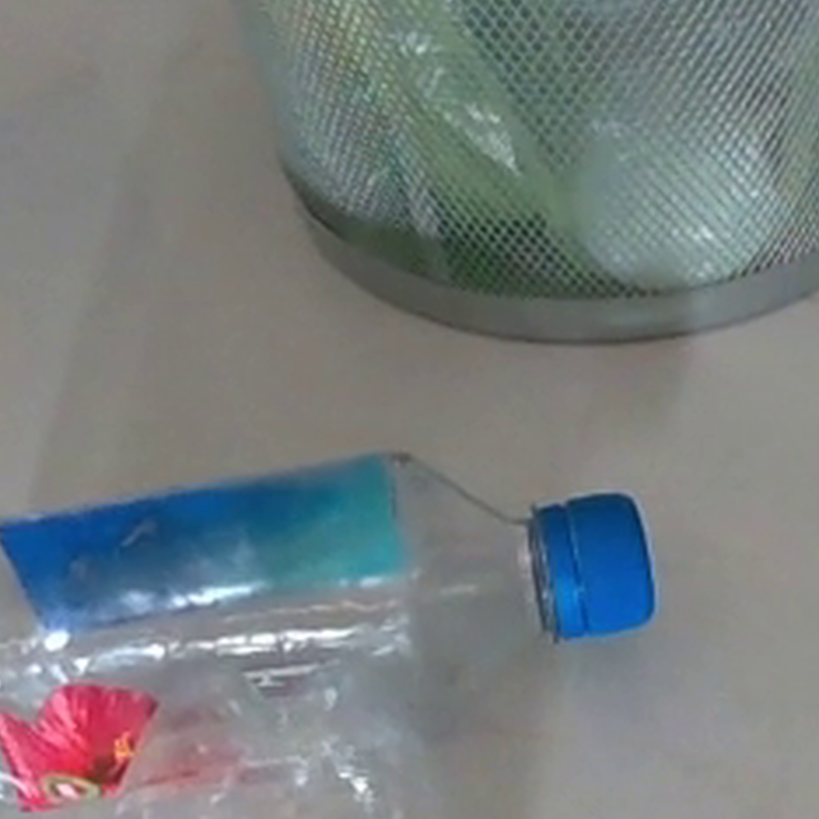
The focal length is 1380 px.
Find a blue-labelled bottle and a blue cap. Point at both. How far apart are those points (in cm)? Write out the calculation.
Blue-labelled bottle: pixel (15, 649), depth ≈ 27.6 cm
Blue cap: pixel (593, 537), depth ≈ 29.1 cm
Difference across the image ≈ 11.9 cm
Depth difference = 29.1 - 27.6 = 1.5 cm
Straight-line distance = √(difference across the image² + depth difference²) = √(11.9² + 1.5²) = 12.0 cm
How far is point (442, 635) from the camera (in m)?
0.29
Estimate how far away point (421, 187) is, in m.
0.37
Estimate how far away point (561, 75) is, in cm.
32.6
